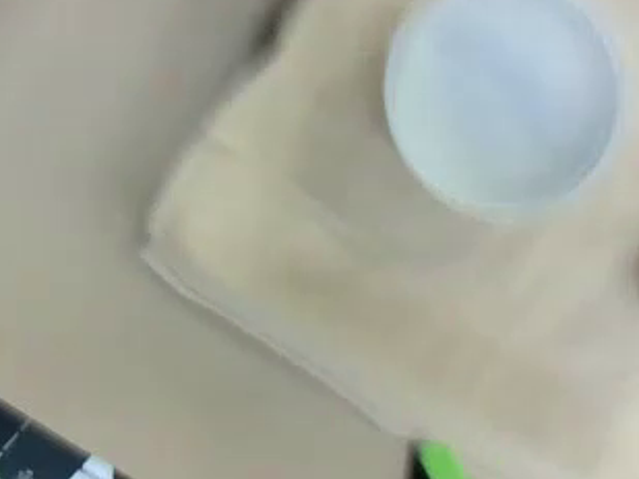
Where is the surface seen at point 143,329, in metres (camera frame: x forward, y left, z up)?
(0.422, 0.100, -0.052)

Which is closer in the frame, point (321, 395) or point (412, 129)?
point (412, 129)

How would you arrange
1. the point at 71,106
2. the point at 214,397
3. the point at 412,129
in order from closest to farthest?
1. the point at 412,129
2. the point at 71,106
3. the point at 214,397

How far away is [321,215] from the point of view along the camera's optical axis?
1.278 ft

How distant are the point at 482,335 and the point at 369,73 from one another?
155 mm

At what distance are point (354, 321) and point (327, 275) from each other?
0.03m

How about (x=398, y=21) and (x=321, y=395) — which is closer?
(x=398, y=21)

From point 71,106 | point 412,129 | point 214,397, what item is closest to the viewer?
point 412,129

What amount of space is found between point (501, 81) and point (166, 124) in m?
0.17

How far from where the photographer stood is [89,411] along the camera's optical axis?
0.44m

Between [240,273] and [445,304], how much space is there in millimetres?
112

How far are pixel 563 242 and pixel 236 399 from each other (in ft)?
0.68

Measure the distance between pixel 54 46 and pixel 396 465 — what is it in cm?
31.5

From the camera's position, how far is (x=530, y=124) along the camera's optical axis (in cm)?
36.6

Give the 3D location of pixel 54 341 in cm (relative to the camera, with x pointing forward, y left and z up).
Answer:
(42.4, 15.6, -6.1)

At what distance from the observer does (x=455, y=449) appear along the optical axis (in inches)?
17.09

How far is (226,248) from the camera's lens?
38.2 cm

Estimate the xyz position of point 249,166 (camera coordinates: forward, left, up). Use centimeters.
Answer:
(37.6, 3.5, 3.7)

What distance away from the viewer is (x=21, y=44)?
1.236 ft

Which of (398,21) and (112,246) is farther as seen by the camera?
(112,246)

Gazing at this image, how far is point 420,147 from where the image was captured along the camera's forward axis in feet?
1.14

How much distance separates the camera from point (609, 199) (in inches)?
15.41

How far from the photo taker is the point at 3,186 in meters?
0.40
